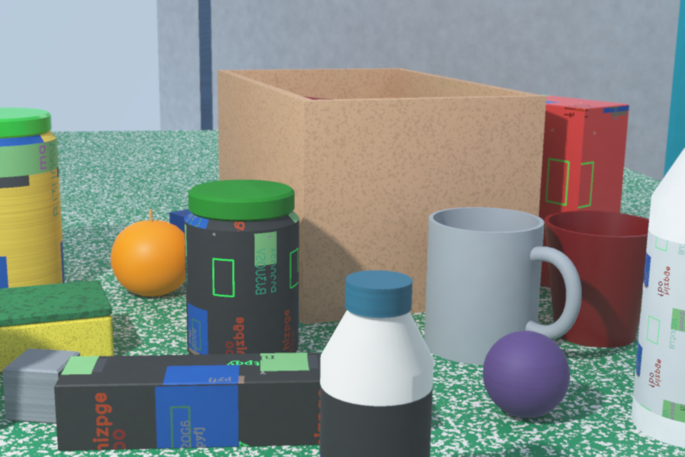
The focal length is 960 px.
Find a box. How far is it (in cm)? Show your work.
Location: (188, 401)
Edges: (187, 355), (189, 447)
Size in pixels = sqrt((189 - 187)^2 + (447 - 355)^2) = 92 px
Actual size ≈ 5.4 cm
Depth = focal length * actual size / size in pixels = 960 * 5.4 / 92 = 56.3 cm
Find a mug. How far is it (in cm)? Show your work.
Location: (489, 280)
Edges: (426, 283), (581, 289)
Size in pixels = sqrt((581 - 426)^2 + (289 - 283)^2) = 155 px
Actual size ≈ 10.7 cm
Depth = focal length * actual size / size in pixels = 960 * 10.7 / 155 = 66.3 cm
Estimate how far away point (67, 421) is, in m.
0.524
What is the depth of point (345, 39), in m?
5.163
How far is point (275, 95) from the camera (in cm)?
77.0
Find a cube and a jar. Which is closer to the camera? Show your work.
Cube: at (33, 385), depth ≈ 55.5 cm
Jar: at (242, 268), depth ≈ 61.9 cm
Compare the depths: 55.5 < 61.9
Answer: cube
